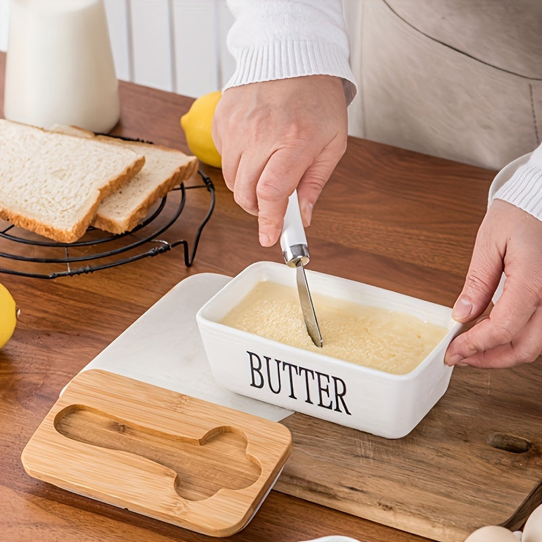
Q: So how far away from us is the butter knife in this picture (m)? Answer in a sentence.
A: The distance between the lens and the butter knife is 0.780 m.
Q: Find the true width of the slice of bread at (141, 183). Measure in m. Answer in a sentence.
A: Width-wise, the slice of bread at (141, 183) comes in at 0.089 m.
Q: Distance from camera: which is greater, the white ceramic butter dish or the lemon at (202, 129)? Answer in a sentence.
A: From the camera's viewpoint, the farther of the white ceramic butter dish and the lemon at (202, 129) is the lemon.
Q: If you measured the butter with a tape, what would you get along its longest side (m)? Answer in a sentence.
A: The estimate for the length of the butter is 0.127 m.
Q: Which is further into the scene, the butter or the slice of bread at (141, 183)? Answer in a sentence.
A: Comparing how far the butter and the slice of bread at (141, 183) are from the camera, the farther is the slice of bread.
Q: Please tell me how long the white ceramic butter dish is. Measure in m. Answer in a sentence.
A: Measured end to end, the white ceramic butter dish is approximately 0.157 m.
